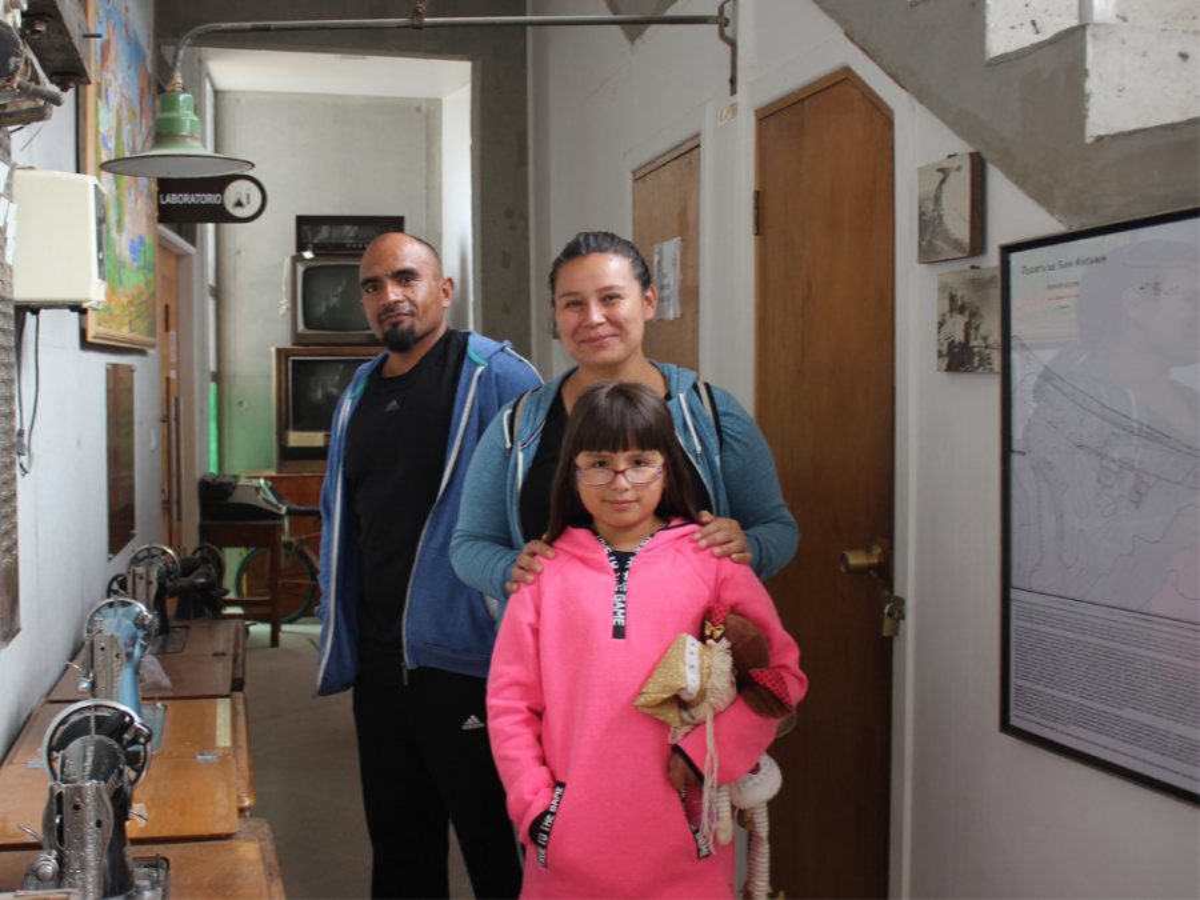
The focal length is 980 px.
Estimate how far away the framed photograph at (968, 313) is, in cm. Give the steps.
Opposite edges: (972, 267), (972, 372)
Actual size ≈ 18.2 cm
Apparent size = 372 - 267 = 105 px
Depth = focal length * actual size / apparent size = 980 * 18.2 / 105 = 169.9 cm
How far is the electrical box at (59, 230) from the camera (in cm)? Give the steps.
Opposite edges: (59, 171), (59, 306)
Actual size ≈ 27.2 cm
Apparent size = 306 - 171 = 135 px
Depth = focal length * actual size / apparent size = 980 * 27.2 / 135 = 197.5 cm
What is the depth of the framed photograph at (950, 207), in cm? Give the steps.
Opposite edges: (951, 155), (950, 259)
Actual size ≈ 18.3 cm
Apparent size = sqrt((951 - 950)^2 + (259 - 155)^2) = 104 px
Depth = focal length * actual size / apparent size = 980 * 18.3 / 104 = 172.4 cm
